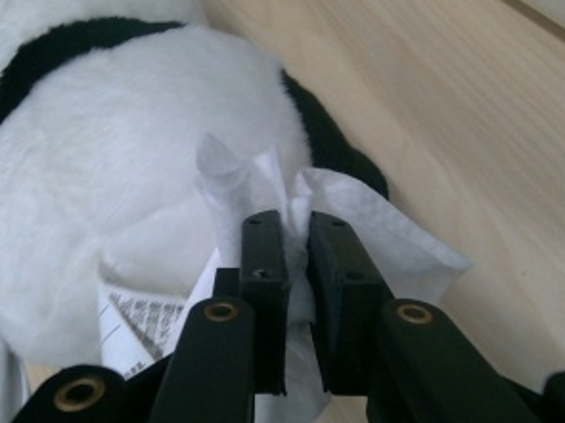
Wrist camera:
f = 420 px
camera-to-surface at [550, 136] distance: 211 millimetres
the white wipe at pixel [382, 244] range from camera: 109 millimetres
the surface at [537, 69] depth estimate: 223 millimetres
the surface at [249, 217] camera depth: 96 millimetres
greater camera distance (the surface at [449, 163], the surface at [316, 362]): the surface at [449, 163]
